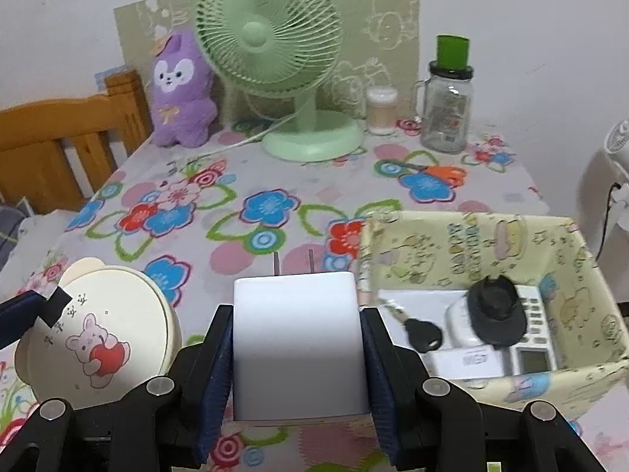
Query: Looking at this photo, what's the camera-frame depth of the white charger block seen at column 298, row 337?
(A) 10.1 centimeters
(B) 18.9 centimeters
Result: A
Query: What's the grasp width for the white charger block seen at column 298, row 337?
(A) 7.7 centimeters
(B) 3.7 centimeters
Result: B
